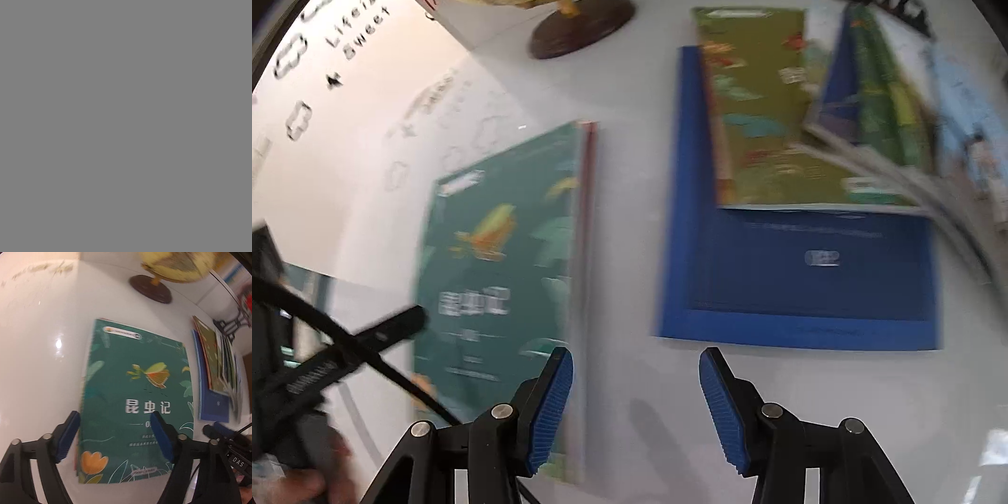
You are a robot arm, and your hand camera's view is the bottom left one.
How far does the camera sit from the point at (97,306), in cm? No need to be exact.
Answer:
approx. 19 centimeters
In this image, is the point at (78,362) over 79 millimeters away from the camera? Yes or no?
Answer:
yes
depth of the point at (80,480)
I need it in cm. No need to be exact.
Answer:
approx. 9 centimeters
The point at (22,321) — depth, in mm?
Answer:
approx. 138 millimeters
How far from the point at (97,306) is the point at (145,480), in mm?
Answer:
approx. 307 millimeters
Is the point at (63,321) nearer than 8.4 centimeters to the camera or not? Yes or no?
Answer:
no
